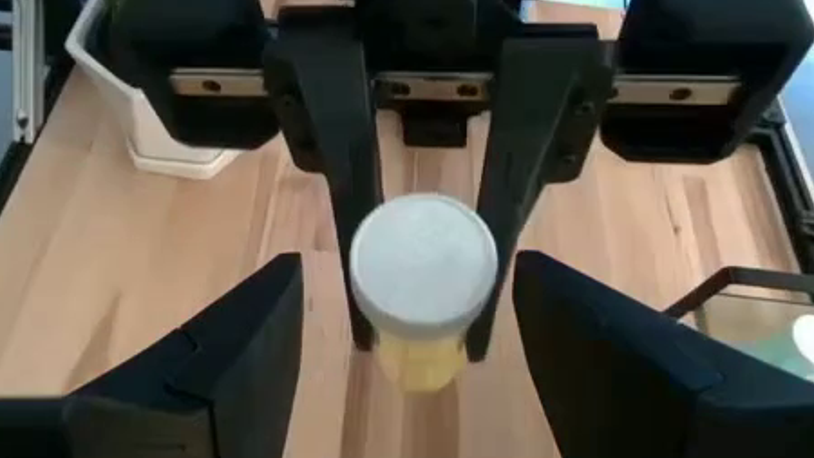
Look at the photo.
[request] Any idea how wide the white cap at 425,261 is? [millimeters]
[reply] approx. 26 mm
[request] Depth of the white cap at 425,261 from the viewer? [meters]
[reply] approx. 0.105 m
